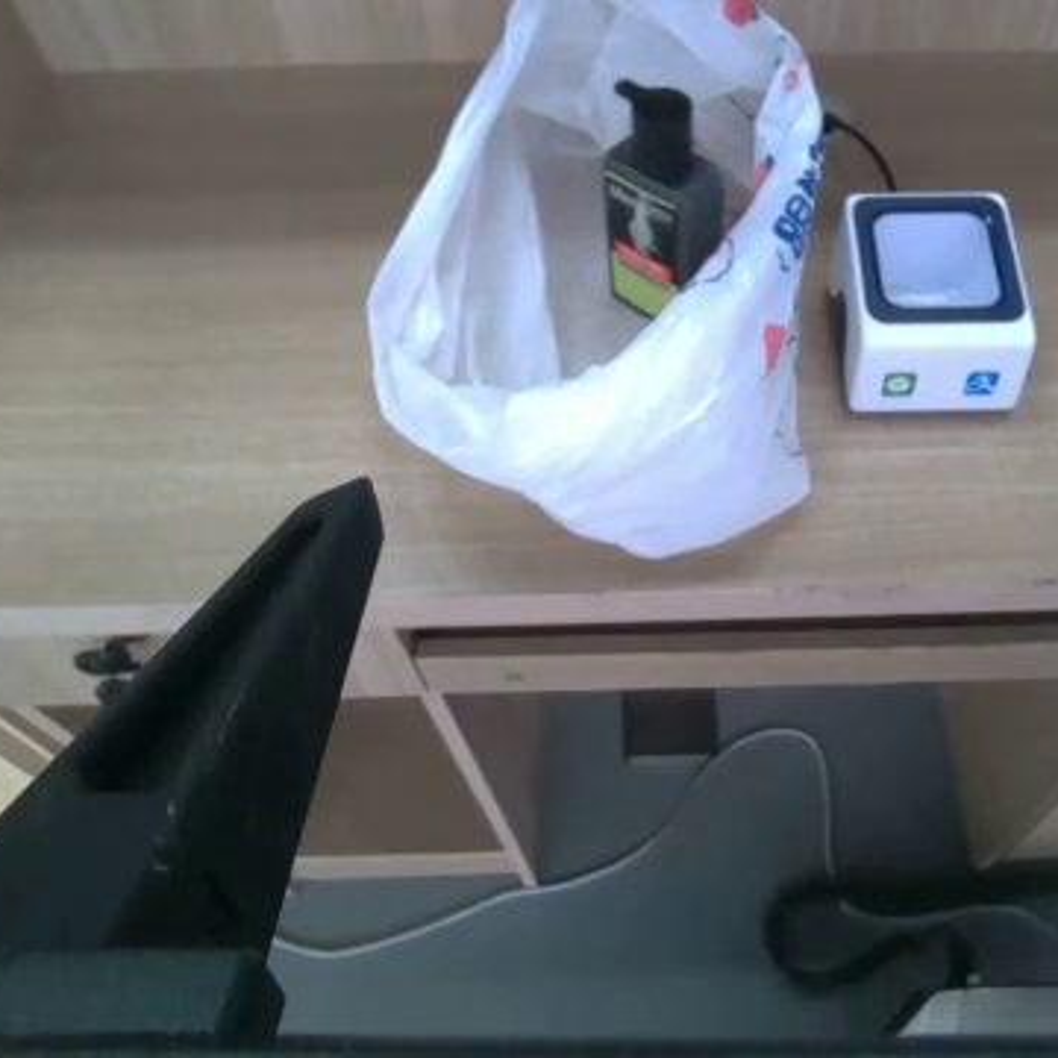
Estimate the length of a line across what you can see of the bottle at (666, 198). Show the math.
True span ≈ 6.3 cm
Edge pixels: (606, 198), (721, 198)
Span in pixels = 721 − 606 = 115 px
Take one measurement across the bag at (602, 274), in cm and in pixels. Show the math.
True span ≈ 22.1 cm
Edge pixels: (381, 267), (798, 282)
Span in pixels = √((798 − 381)² + (282 − 267)²) = 417 px
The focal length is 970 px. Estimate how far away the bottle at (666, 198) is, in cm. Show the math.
Distance from the camera = focal length × true span ÷ span in pixels = 970 × 6.3 ÷ 115 = 53.1 cm
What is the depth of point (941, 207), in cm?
54.0
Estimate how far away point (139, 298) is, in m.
0.596
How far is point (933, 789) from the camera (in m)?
1.153
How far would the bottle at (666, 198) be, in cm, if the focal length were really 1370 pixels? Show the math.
Distance from the camera = focal length × true span ÷ span in pixels = 1370 × 6.3 ÷ 115 = 75.1 cm
